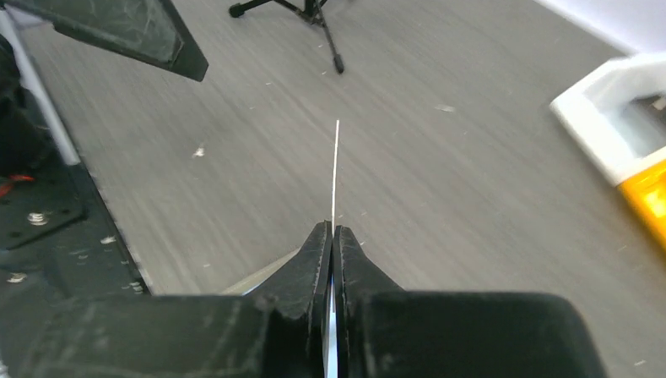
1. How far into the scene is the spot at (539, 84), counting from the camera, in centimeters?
48.4cm
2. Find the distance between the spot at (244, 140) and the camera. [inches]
15.8in
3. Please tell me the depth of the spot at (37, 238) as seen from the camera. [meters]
0.319m
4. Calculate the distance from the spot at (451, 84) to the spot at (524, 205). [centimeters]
18.8cm
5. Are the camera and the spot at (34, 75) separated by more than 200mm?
Yes
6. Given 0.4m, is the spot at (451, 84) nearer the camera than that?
No
